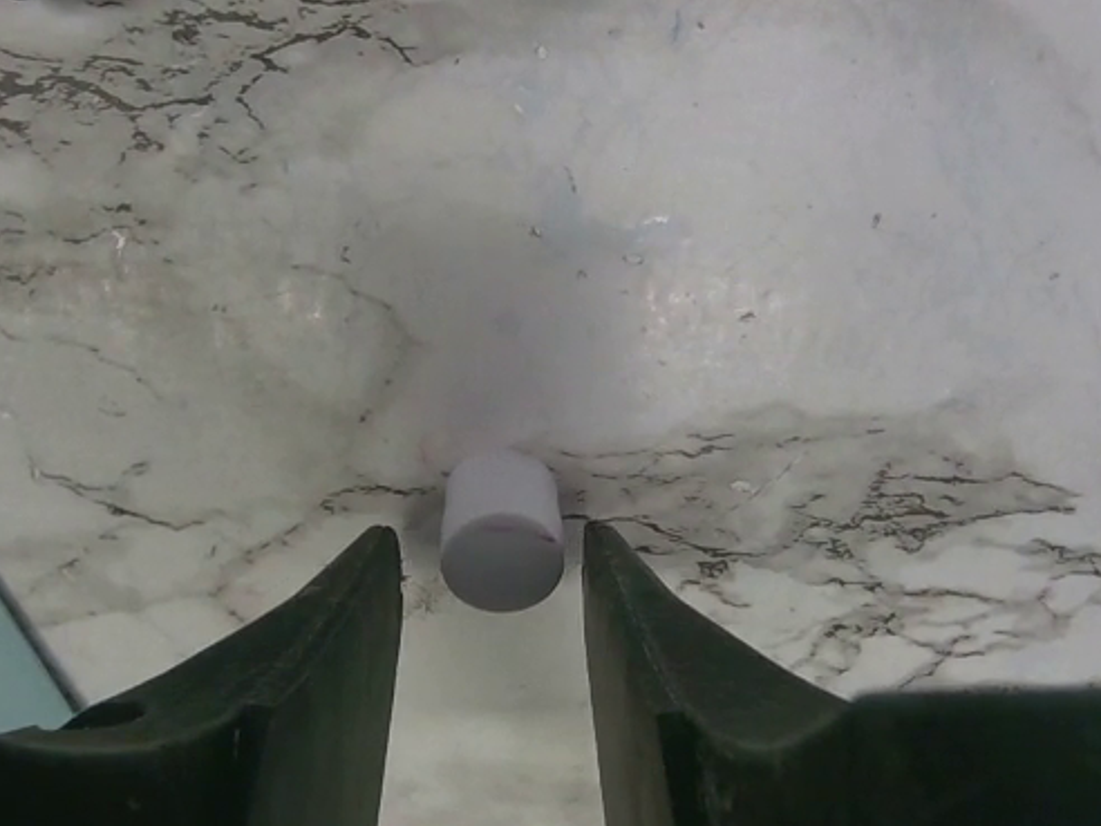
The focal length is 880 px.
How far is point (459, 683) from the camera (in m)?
0.17
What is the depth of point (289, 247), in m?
0.13
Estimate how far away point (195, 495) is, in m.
0.15
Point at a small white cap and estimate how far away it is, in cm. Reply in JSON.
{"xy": [502, 531], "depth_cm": 13.5}
